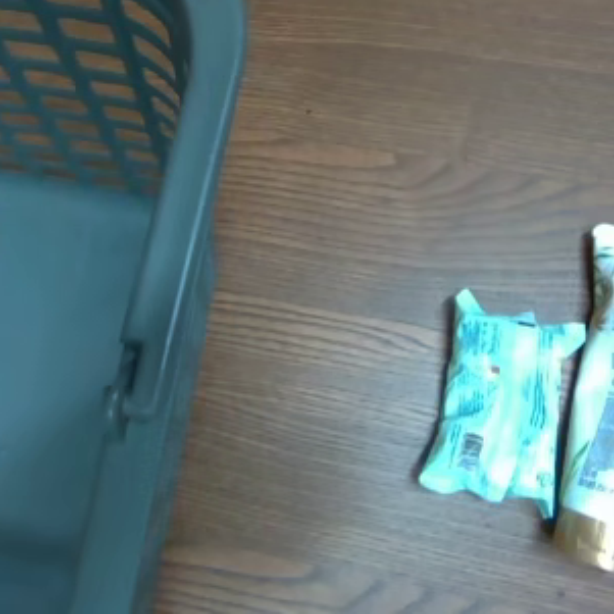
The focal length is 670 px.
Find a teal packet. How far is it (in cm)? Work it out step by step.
Location: (490, 459)
Edge pixels: (485, 498), (523, 314)
Size in pixels = √((523 - 485)² + (498 - 314)²) = 188 px
True size ≈ 11.5 cm
Distance from the camera = focal length · true size / size in pixels = 670 · 11.5 / 188 = 41.0 cm
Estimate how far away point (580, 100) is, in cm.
48.8
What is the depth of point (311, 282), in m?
0.464
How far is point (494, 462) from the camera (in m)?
0.398
